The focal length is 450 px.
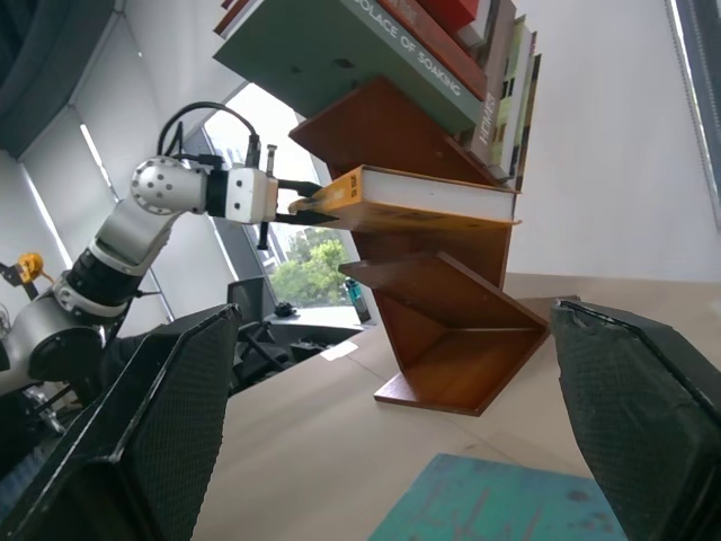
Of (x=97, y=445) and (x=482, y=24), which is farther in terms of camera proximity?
(x=482, y=24)

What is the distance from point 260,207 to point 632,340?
15.09 inches

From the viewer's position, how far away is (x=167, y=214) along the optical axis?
0.437 meters

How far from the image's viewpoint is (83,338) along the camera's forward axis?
17.40 inches

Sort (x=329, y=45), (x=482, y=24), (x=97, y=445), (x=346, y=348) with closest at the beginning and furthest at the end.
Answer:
(x=97, y=445) < (x=329, y=45) < (x=482, y=24) < (x=346, y=348)

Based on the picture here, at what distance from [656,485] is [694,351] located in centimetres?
2.2

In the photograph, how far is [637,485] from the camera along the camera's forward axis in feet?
0.227

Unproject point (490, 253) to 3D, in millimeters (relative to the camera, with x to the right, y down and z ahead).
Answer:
(165, -23, 550)

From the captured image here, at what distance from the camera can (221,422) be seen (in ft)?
0.284

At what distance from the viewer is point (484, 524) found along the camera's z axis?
30.2cm

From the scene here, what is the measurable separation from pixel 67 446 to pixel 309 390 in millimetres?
686

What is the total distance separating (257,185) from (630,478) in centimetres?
39.0

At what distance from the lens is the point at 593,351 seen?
0.083 meters

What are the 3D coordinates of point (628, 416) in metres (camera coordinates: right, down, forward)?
(0.044, 0.023, 0.072)

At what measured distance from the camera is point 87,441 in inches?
2.26

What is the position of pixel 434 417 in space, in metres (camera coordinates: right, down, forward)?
(0.087, 0.165, 0.503)

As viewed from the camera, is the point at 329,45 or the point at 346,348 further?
the point at 346,348

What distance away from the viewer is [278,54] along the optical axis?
42.0cm

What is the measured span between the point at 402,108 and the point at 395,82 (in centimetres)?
2.8

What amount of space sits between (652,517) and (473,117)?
463mm

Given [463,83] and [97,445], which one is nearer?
[97,445]

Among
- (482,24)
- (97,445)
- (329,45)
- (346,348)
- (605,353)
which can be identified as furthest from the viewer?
(346,348)

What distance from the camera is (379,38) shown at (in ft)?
1.273
